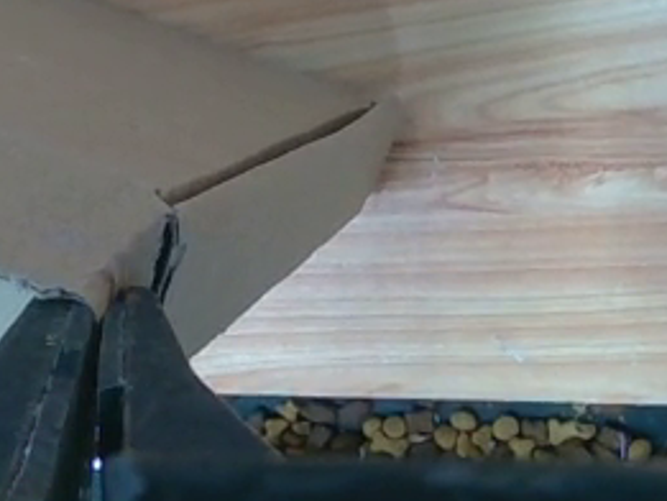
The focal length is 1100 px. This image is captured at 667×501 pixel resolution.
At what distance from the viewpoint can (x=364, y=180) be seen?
26.2cm

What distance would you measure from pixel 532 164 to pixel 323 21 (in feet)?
0.201

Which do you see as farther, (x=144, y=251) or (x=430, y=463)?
(x=144, y=251)

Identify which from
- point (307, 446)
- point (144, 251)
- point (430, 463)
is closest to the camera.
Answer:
point (430, 463)

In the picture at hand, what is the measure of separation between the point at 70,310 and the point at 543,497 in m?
0.095

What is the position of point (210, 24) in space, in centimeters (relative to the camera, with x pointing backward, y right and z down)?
(-28.1, -3.2, -5.9)

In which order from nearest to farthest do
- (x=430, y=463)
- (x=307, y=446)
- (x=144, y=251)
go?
(x=430, y=463) < (x=144, y=251) < (x=307, y=446)

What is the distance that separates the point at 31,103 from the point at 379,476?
156mm

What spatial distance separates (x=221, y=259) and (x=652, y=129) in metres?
0.128

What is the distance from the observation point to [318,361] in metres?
0.303

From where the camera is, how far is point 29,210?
5.89 inches

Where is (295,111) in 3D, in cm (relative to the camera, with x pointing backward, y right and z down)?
(-23.1, -0.9, -2.9)

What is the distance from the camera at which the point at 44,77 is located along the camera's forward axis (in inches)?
7.72

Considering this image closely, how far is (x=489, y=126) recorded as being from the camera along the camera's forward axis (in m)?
0.273

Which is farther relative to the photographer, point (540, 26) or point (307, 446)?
point (307, 446)

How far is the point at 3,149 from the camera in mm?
158

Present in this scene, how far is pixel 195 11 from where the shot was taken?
28.1 cm

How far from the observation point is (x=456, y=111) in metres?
0.274

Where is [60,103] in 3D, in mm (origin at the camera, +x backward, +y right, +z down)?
(-185, -47, -26)

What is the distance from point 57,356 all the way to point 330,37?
18.0 cm

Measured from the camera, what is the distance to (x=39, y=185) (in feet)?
0.505

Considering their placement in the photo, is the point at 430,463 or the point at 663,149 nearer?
the point at 430,463
